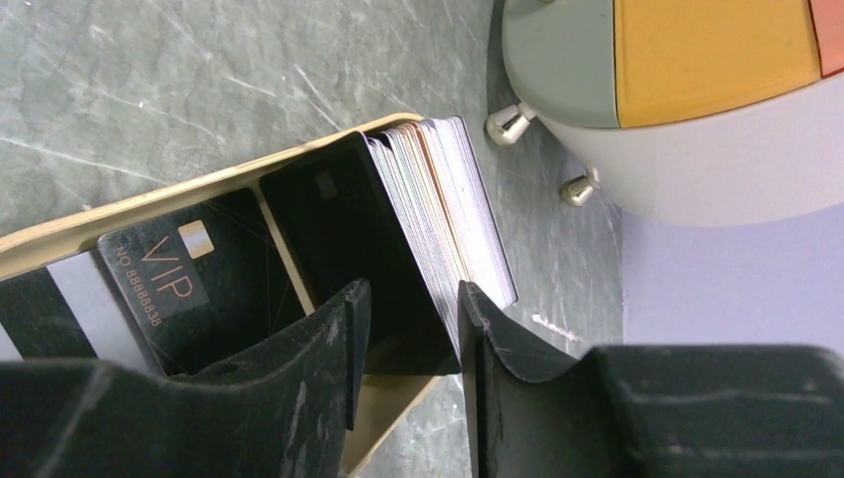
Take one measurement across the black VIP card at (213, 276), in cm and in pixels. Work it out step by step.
Actual size ≈ 5.0 cm
Endpoints: (131, 311), (276, 250)
Size in pixels = √((276 − 131)² + (311 − 250)²) = 157 px
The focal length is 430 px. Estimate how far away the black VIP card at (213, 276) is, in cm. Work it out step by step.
Depth = focal length × actual size ÷ size in pixels = 430 × 5.0 ÷ 157 = 13.7 cm
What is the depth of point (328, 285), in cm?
16.5
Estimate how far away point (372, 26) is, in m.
0.229
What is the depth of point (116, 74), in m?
0.136
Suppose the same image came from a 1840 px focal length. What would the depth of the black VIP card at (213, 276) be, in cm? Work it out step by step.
Depth = focal length × actual size ÷ size in pixels = 1840 × 5.0 ÷ 157 = 58.6 cm
